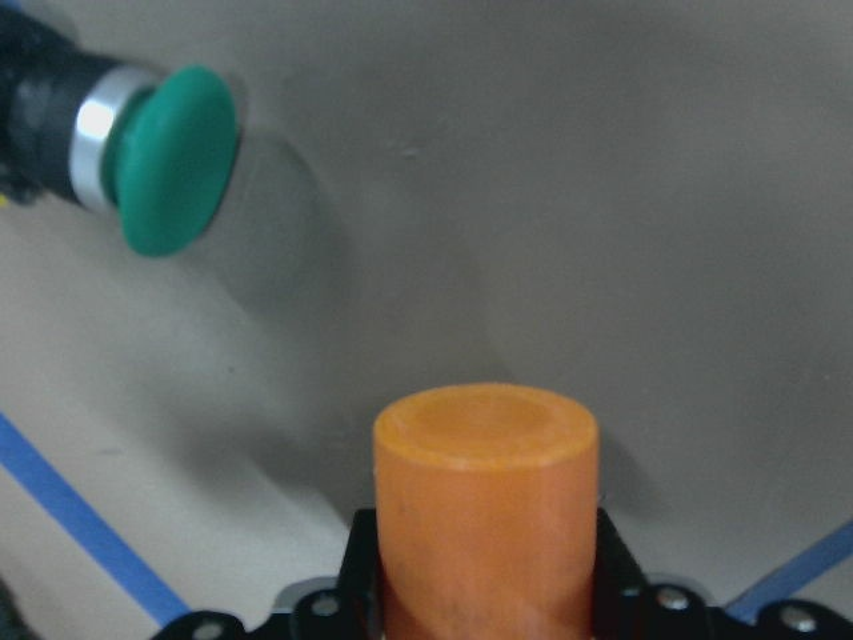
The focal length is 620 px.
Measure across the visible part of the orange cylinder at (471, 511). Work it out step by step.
Physical size ≈ 4.5 cm
Opposite edges: (377, 511), (595, 511)
Size in the image = 595 - 377 = 218 px
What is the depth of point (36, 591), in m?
0.17
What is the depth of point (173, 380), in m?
0.15
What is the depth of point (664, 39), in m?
0.14
